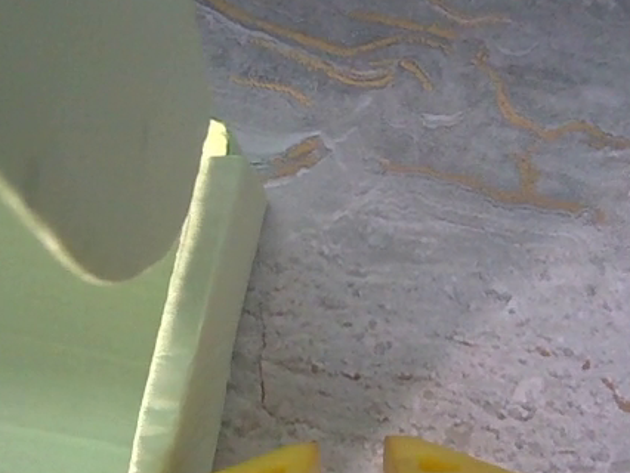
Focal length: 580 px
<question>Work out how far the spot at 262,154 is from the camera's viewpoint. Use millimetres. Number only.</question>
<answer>121</answer>
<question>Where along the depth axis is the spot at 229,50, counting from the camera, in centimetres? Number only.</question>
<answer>12.2</answer>
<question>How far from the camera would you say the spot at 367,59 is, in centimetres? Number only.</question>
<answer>12.1</answer>
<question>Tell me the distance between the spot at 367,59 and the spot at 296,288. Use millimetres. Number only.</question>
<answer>50</answer>
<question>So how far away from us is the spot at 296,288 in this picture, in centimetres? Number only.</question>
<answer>11.9</answer>
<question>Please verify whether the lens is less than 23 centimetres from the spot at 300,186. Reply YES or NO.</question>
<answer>YES</answer>
